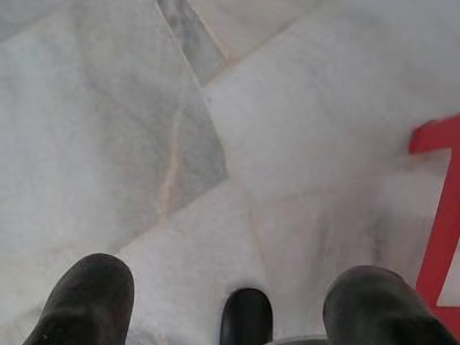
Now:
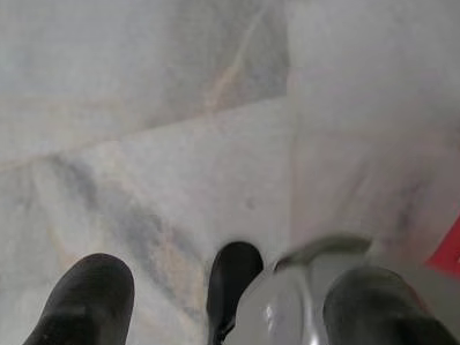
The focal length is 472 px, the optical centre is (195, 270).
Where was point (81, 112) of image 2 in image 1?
[46, 259]
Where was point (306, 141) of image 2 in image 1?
[262, 214]
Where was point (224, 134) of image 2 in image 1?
[184, 234]
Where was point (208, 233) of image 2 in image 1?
[200, 330]
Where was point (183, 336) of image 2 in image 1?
out of view
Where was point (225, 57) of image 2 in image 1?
[161, 162]
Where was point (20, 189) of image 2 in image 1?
out of view
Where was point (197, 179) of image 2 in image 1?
[173, 284]
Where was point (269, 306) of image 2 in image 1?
moved
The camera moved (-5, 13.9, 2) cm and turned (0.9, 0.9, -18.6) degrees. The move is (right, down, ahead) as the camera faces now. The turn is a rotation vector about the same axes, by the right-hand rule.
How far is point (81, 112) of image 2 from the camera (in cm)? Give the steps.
Match in image 1: (46, 259)
Lens distortion: small
Corrected for the turn = (46, 259) rotated by (-0.9, -0.9, 18.6) degrees = (48, 218)
Parallax in y = 218 − 112 = 106 px
Pixels from centre = 218 − 270 = -52 px
Depth = (focal length × move down − pixels from centre × move ahead) / parallax = (472 × 13.9 − (-52) × 2) / 106 = (6560.8 − (-104)) / 106 = 6664.8 / 106 = 62.9 cm
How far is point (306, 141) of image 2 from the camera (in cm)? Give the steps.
Match in image 1: (262, 214)
Lens distortion: small
Corrected for the turn = (262, 214) rotated by (-0.9, -0.9, 18.6) degrees = (268, 244)
Parallax in y = 244 − 141 = 103 px
Pixels from centre = 244 − 270 = -26 px
Depth = (focal length × move down − pixels from centre × move ahead) / parallax = (472 × 13.9 − (-26) × 2) / 103 = (6560.8 − (-52)) / 103 = 6612.8 / 103 = 64.2 cm
